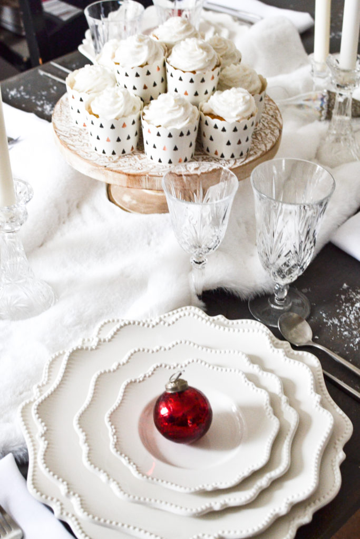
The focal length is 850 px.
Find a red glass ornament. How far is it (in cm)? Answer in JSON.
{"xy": [182, 412], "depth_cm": 78.8}
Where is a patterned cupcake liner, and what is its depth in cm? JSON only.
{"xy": [225, 137], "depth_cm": 102.1}
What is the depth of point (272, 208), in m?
0.91
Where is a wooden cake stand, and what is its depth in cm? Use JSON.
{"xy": [146, 173], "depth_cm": 101.5}
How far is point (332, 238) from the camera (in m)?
1.07
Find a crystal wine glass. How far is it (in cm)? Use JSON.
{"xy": [288, 229], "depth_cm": 91.4}
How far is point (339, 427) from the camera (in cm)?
82.4
